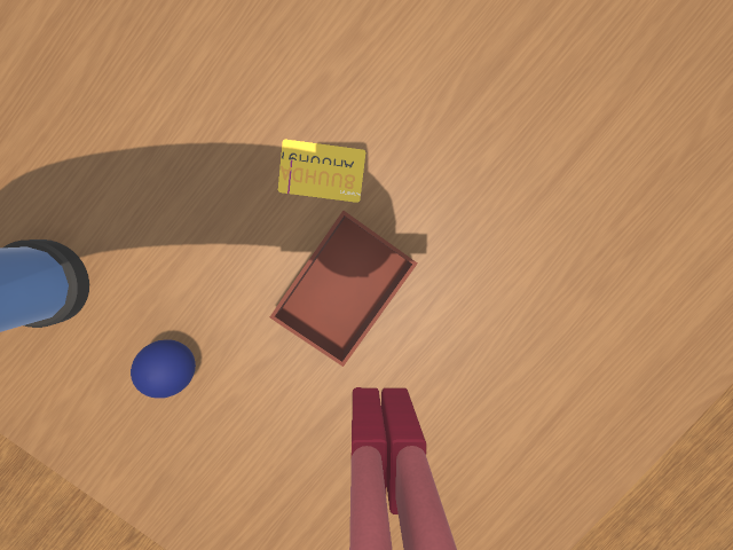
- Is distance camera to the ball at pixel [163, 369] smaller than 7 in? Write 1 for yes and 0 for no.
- 0
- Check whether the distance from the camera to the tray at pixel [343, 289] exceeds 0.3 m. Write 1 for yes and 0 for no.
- 1
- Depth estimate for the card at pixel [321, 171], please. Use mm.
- 381 mm
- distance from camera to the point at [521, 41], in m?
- 0.372 m
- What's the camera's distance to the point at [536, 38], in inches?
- 14.6 in
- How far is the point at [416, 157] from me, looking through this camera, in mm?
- 383 mm
